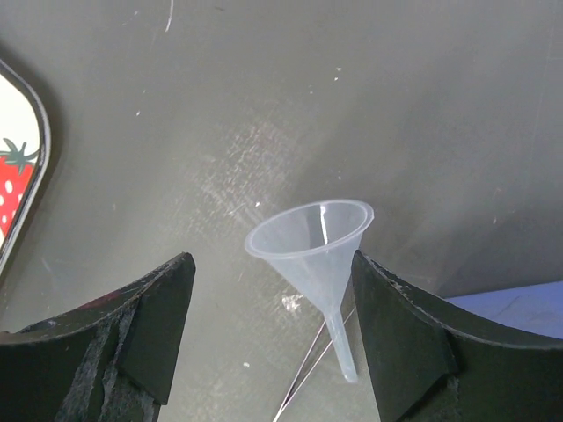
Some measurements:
The gripper's remaining advance to be level with the funnel at x=319, y=270 is 6 millimeters.
The side offset from the fingertips to the funnel at x=319, y=270 works out to 22 millimeters to the right.
